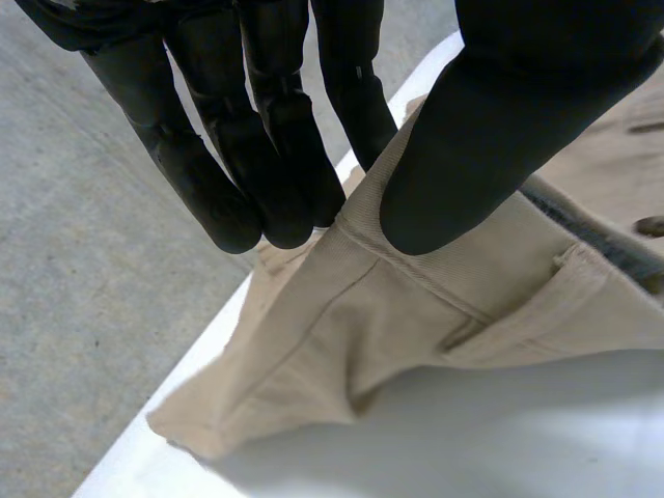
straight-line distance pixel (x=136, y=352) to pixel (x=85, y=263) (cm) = 14
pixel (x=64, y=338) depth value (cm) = 52
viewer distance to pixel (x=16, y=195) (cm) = 48
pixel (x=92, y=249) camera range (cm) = 53
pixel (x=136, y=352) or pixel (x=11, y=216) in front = pixel (x=11, y=216)
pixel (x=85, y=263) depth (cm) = 53
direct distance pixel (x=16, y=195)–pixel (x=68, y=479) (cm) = 37
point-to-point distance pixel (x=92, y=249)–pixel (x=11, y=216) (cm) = 9
